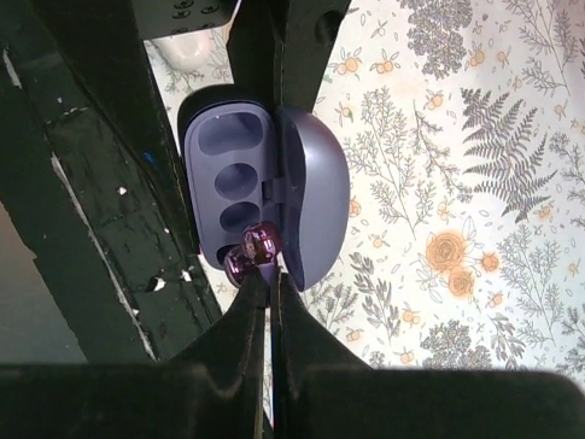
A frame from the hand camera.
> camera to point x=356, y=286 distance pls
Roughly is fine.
approximately 0.48 m
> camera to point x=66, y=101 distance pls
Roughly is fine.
approximately 0.39 m
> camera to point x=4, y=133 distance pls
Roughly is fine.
approximately 0.38 m
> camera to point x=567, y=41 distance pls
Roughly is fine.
approximately 0.49 m
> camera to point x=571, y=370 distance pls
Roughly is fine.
approximately 0.57 m
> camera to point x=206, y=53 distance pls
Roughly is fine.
approximately 0.39 m
